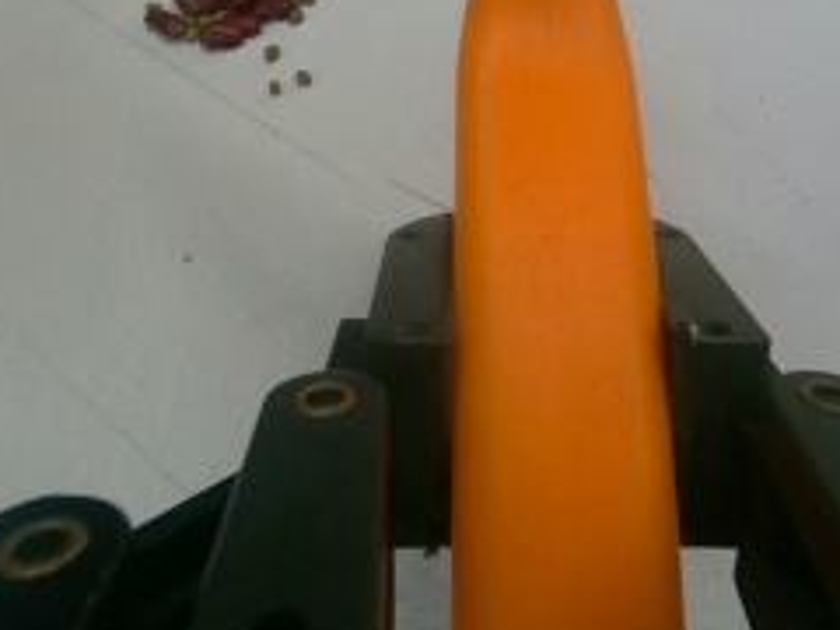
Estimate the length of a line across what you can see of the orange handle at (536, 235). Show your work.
Actual size ≈ 2.2 cm
Edges: (457, 238), (649, 232)
Size in the image = √((649 - 457)² + (238 - 232)²) = 192 px
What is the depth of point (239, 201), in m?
0.23
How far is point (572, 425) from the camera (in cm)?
7.7
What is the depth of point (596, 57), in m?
0.10
